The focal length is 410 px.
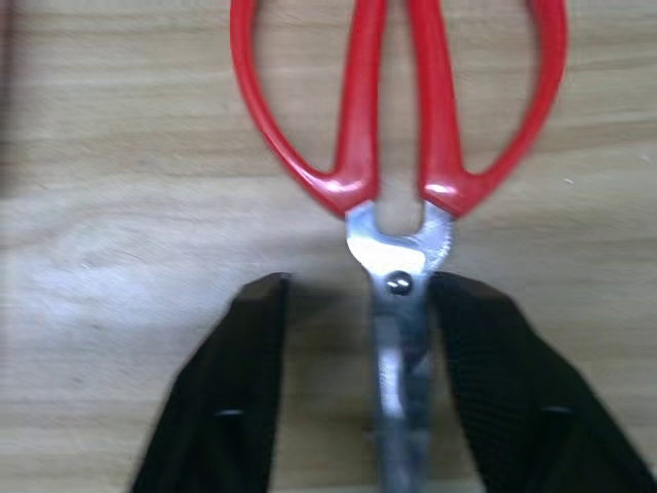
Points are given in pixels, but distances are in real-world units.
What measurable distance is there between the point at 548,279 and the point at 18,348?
5.47 inches

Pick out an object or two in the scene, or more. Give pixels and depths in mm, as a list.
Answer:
- red-handled scissors (357, 154): 100 mm

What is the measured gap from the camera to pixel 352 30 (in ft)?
0.340

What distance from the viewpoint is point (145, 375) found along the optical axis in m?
0.104

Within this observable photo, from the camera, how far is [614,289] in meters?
0.104

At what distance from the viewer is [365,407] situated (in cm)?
10.0

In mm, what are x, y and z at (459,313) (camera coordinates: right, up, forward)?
(28, -14, 88)

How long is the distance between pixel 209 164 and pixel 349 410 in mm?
73

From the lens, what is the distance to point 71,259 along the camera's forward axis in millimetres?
106

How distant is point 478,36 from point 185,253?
0.098 m

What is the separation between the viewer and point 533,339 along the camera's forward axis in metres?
0.073

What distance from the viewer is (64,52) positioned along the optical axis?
0.110 metres

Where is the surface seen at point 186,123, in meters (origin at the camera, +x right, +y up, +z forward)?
(-0.038, 0.033, 0.108)

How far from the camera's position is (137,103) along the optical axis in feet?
0.355

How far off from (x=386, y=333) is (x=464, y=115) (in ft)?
0.201
